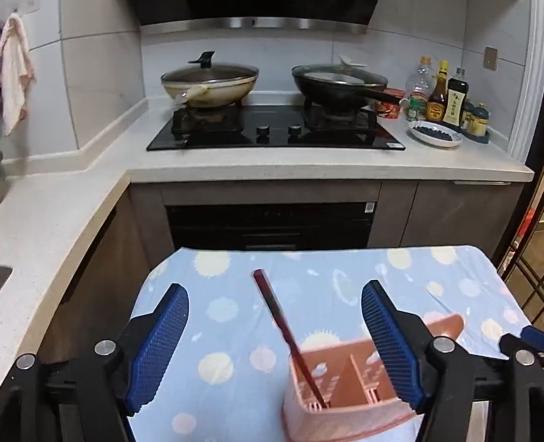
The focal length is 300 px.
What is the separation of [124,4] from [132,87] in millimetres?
332

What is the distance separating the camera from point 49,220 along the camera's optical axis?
507mm

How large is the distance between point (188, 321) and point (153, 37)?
110.4cm

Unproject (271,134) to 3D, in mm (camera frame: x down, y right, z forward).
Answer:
(-251, -3, 862)

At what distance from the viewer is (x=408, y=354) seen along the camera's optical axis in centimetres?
7.3

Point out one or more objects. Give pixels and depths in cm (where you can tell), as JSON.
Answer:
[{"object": "pink perforated utensil caddy", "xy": [341, 397], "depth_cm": 27.4}, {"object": "L-shaped counter", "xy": [42, 225], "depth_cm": 49.3}, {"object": "dark red chopstick", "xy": [287, 336]}]

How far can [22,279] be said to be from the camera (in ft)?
1.226

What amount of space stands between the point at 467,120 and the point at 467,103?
0.251ft

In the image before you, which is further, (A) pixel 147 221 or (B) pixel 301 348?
(A) pixel 147 221

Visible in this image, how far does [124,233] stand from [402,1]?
1.346m

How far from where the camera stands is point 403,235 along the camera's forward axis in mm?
900

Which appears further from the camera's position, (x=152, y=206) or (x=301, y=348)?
(x=152, y=206)

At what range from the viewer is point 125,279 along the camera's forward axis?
708 mm

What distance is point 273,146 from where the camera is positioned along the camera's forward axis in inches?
31.60

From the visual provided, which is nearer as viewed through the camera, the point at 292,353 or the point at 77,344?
the point at 292,353

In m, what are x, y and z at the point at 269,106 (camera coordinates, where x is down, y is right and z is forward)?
(-0.444, -0.012, 1.118)

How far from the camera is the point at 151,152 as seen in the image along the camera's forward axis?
775 mm

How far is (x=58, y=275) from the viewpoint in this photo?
0.401 metres
